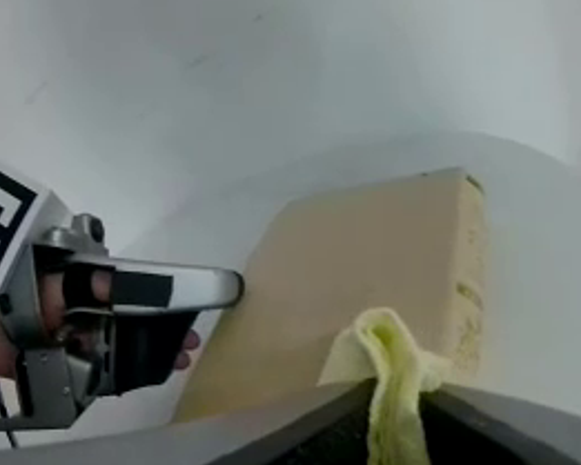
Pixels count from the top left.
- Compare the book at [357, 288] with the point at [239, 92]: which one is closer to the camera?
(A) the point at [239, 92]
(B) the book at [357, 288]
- (B)
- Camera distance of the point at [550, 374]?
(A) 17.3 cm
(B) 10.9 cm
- (B)
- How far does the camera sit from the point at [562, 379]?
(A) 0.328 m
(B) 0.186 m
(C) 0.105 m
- (C)
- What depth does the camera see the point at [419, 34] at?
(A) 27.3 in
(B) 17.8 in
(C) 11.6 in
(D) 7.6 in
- (B)
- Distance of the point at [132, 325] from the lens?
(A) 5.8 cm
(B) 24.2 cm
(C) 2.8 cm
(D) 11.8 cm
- (B)
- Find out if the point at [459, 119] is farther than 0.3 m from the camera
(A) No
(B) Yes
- (B)
